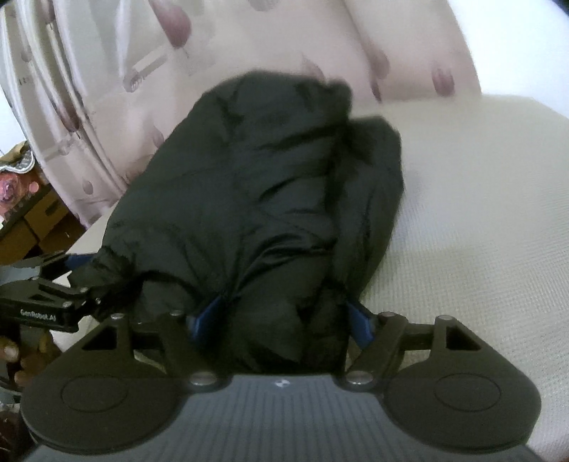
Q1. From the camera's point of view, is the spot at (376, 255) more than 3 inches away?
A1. yes

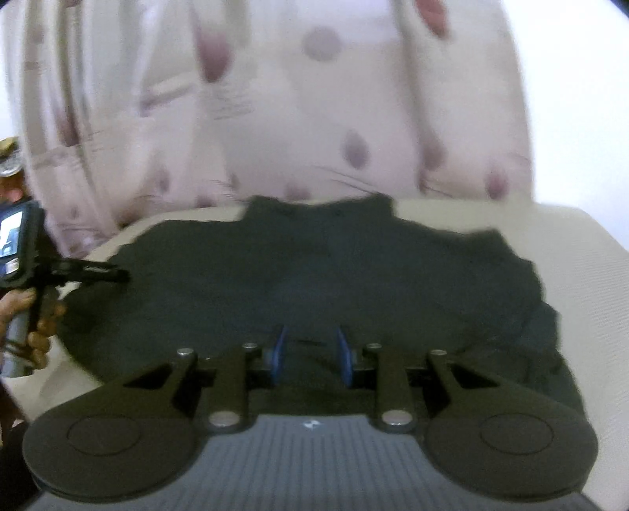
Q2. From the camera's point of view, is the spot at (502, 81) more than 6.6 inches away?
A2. yes

